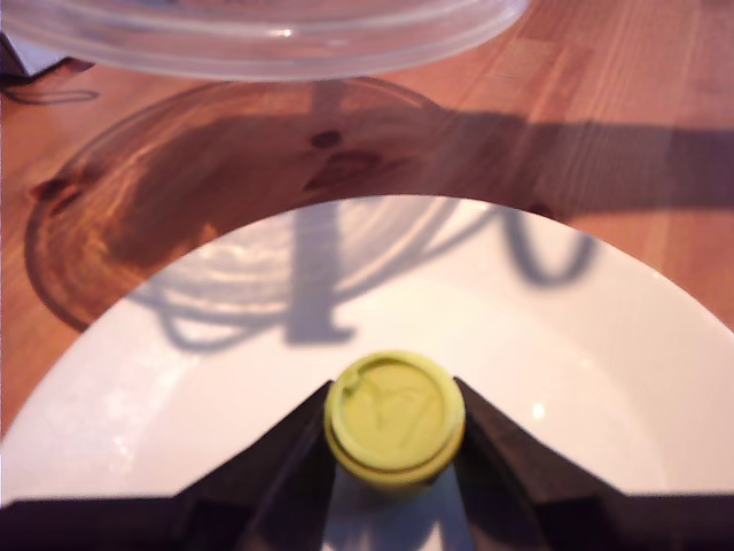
depth of the plastic dome:
120mm
the green coffee capsule width, estimated:
30mm
Euclidean the white plate near (x=607, y=344)–the green coffee capsule near (x=396, y=419):
79mm
the green coffee capsule range from camera:
108mm
